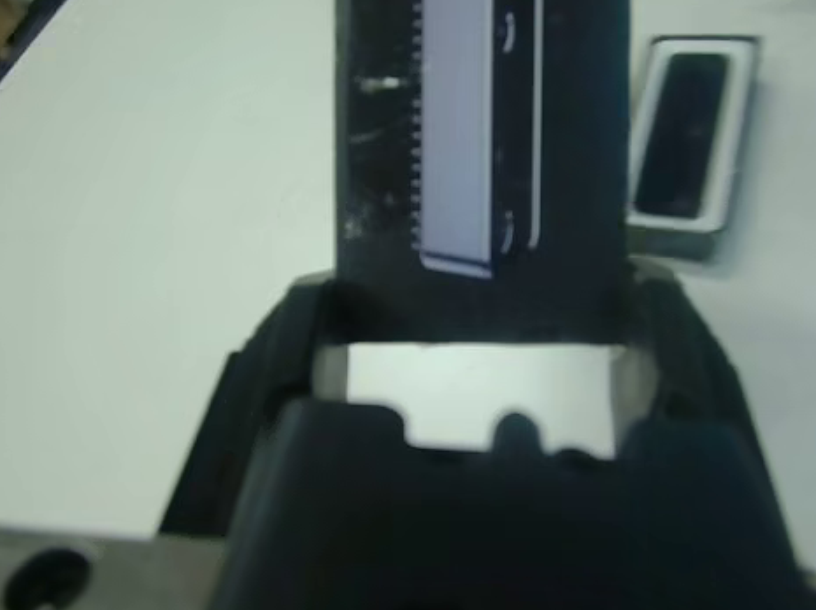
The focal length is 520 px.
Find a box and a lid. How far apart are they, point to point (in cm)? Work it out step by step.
Box: pixel (743, 104), depth ~ 22.4 cm
Lid: pixel (479, 86), depth ~ 9.5 cm
Difference in the image plane ~ 12.6 cm
Depth difference = 22.4 - 9.5 = 12.9 cm
Distance = sqrt(difference in the image plane**2 + depth difference**2) = sqrt(12.6**2 + 12.9**2) = 18.0 cm
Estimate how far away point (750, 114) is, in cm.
24.1
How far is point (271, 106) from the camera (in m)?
0.344
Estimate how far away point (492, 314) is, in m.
0.101
